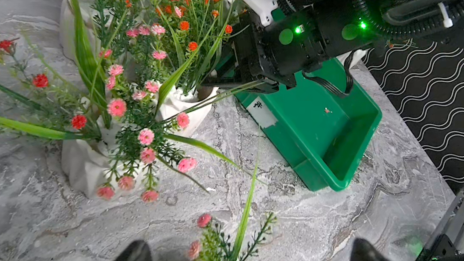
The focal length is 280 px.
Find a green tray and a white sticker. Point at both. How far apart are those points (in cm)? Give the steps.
Green tray: pixel (318, 127), depth ≈ 54.4 cm
White sticker: pixel (259, 109), depth ≈ 44.0 cm
Difference in the image plane ≈ 12.2 cm
Depth difference = 54.4 - 44.0 = 10.4 cm
Straight-line distance = sqrt(difference in the image plane^2 + depth difference^2) = sqrt(12.2^2 + 10.4^2) = 16.0 cm
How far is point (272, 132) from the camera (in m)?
0.442
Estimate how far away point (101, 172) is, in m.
0.244
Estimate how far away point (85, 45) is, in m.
0.221
